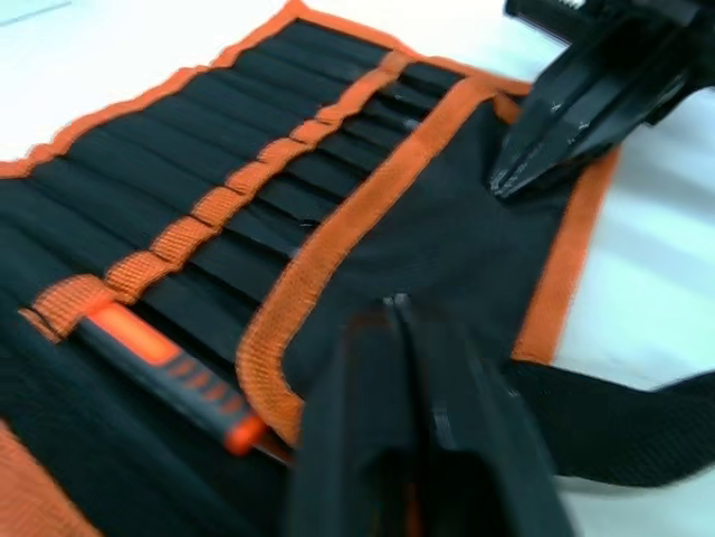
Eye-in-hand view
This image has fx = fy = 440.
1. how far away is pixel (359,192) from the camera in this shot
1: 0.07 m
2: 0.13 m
2
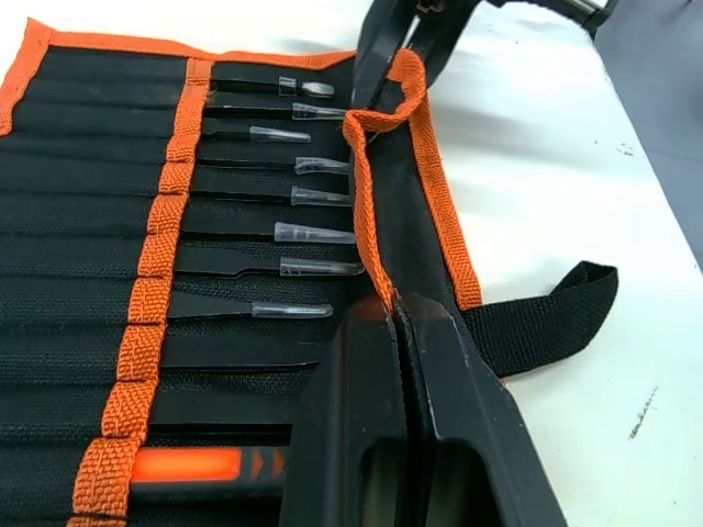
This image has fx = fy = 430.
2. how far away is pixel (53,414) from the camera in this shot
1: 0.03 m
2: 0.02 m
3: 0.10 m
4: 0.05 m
3
